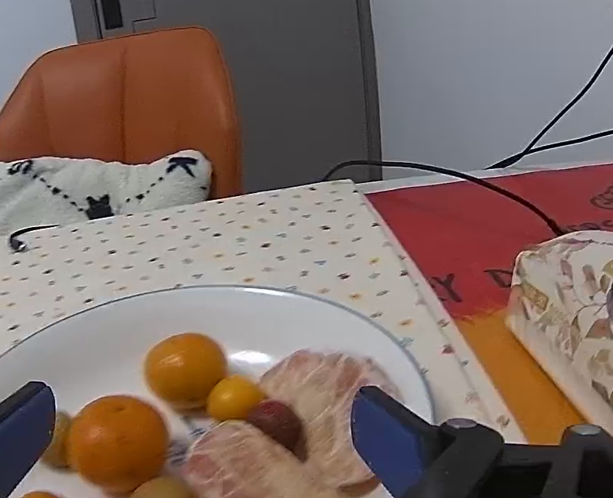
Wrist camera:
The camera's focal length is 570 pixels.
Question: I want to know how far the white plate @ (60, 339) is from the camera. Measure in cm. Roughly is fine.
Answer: 28 cm

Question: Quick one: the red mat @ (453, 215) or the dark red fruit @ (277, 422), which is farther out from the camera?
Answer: the red mat

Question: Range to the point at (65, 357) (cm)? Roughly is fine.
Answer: 28 cm

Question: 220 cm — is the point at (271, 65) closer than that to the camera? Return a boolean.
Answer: true

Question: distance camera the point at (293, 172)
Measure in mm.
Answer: 1887 mm

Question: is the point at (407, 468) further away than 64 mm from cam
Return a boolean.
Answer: true

